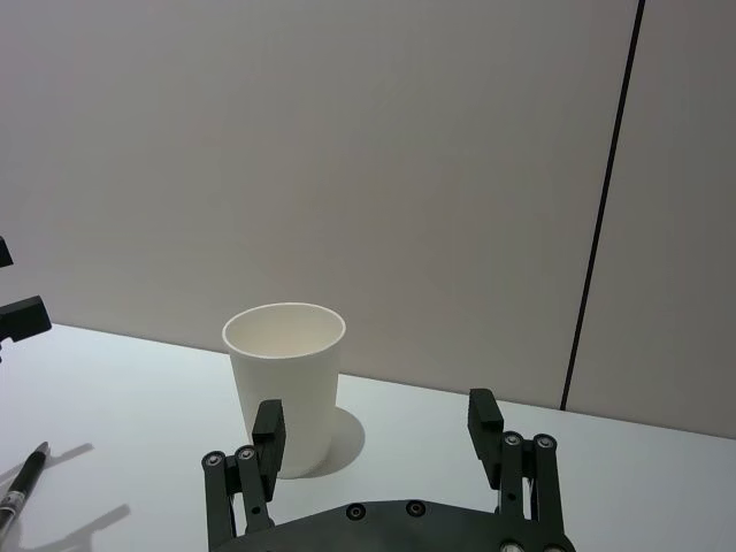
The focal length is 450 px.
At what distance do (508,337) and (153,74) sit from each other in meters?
0.413

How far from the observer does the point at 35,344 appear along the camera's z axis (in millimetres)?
517

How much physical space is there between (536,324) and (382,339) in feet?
0.481

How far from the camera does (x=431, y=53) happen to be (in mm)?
348

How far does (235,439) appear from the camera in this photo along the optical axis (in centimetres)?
39.3

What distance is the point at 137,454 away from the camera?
37.8cm

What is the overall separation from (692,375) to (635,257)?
11.8cm

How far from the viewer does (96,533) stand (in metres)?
0.317

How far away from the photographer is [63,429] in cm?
40.3

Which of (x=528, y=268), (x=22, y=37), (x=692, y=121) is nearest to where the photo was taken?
(x=692, y=121)

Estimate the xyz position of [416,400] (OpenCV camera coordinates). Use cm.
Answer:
(4.8, 12.0, 43.7)

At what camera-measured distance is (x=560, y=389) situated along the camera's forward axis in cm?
41.9

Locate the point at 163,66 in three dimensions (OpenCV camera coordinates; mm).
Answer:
(-188, -195, 417)

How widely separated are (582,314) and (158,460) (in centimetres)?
37.8

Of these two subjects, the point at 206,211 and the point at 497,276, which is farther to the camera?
the point at 206,211

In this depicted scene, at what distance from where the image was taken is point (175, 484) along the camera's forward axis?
0.352m

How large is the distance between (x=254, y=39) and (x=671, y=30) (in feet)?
1.026

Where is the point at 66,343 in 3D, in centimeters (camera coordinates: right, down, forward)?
(-34.9, 7.8, 52.1)

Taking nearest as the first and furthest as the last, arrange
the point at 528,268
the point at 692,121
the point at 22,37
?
the point at 692,121 < the point at 528,268 < the point at 22,37

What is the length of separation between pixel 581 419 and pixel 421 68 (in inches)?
13.18

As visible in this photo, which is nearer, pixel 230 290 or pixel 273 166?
pixel 273 166

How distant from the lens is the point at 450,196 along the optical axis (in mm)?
384
